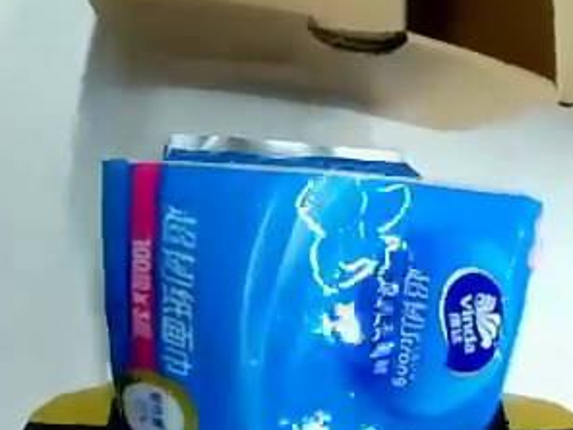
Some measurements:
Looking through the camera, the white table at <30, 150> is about 7.0 in away.
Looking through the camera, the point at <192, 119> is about 7.4 in away.
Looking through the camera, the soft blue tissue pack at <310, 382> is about 2.7 in away.
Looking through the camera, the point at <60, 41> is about 7.0 in away.
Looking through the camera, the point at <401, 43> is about 4.2 in away.
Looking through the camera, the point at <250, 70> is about 6.0 in away.
